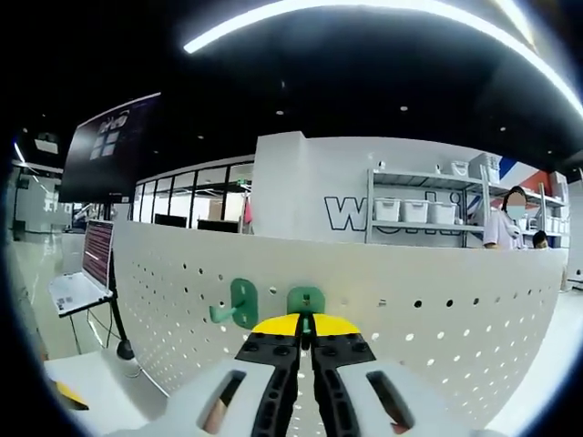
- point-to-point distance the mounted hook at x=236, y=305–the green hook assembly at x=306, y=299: 0.06 m
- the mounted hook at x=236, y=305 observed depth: 0.14 m
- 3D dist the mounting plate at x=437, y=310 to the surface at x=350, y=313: 0.06 m
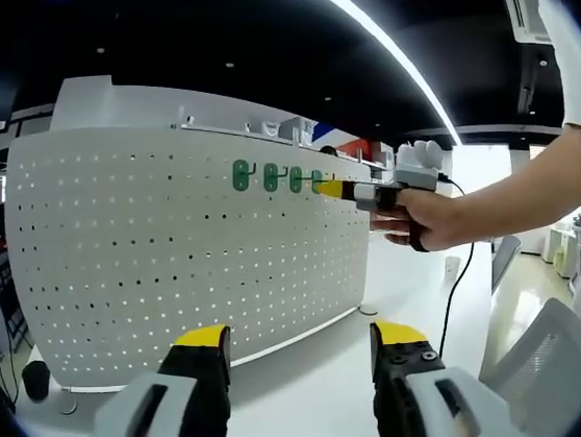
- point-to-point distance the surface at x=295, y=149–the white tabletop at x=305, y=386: 0.39 m
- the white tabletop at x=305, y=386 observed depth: 0.27 m
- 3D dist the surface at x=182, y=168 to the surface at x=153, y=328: 0.22 m
